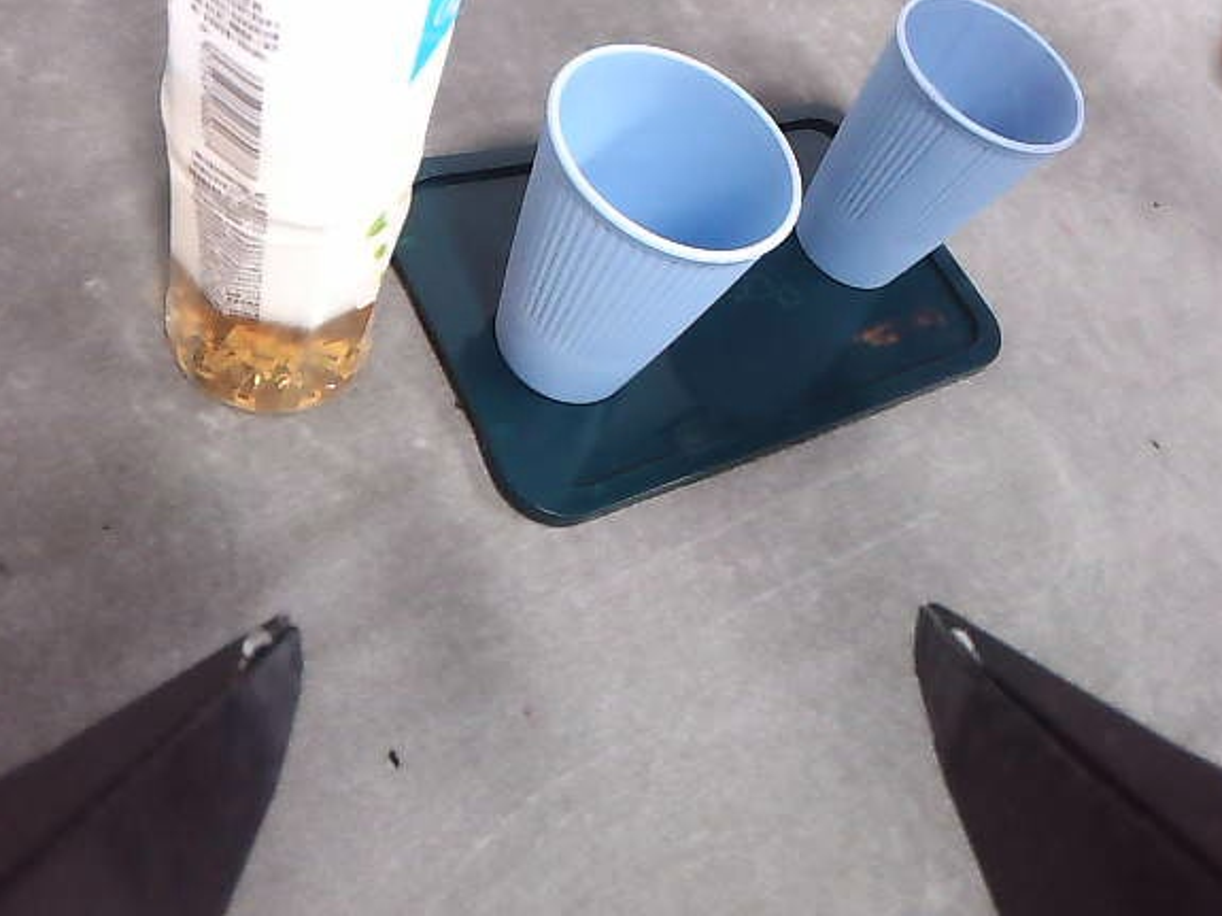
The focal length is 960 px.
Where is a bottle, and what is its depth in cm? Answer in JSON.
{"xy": [313, 3], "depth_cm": 19.1}
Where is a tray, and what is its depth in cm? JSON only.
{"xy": [795, 353], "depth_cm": 42.5}
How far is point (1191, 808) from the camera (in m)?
0.076
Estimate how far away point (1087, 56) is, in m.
0.657
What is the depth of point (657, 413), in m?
0.382
